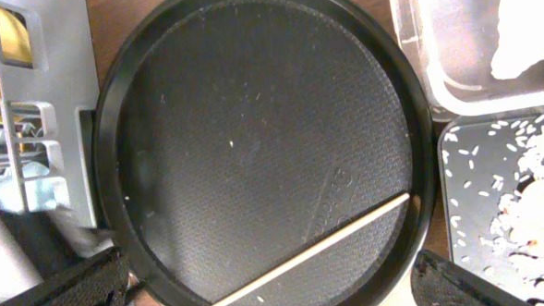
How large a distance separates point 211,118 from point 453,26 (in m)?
0.23

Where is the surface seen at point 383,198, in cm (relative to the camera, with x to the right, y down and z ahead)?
(9.8, 4.0, 26.4)

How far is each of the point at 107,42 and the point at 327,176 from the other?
1.010 ft

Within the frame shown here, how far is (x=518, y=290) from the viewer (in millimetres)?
238

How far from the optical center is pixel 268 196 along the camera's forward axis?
0.988 ft

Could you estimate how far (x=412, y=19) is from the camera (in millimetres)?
247

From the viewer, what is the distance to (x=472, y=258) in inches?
9.72

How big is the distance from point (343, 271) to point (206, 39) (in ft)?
0.88

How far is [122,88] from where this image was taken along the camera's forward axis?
34.9cm

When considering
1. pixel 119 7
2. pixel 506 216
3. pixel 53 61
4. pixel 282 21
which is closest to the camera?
pixel 506 216

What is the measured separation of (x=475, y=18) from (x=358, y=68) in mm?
92

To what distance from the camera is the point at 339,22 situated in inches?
10.30

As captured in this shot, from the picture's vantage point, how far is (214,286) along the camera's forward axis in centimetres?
33.1

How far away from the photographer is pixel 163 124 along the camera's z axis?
0.34m

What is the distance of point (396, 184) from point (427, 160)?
32mm

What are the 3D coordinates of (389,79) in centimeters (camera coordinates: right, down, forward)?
(9.9, -6.1, 25.3)

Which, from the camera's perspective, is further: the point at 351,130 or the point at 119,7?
the point at 119,7

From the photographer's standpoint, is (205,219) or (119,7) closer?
(205,219)

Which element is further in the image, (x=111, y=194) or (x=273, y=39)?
(x=111, y=194)

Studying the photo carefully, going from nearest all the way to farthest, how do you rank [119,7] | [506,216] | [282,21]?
[506,216]
[282,21]
[119,7]

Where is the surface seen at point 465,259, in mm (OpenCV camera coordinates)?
(161, 88, 248)

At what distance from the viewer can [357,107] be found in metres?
0.27
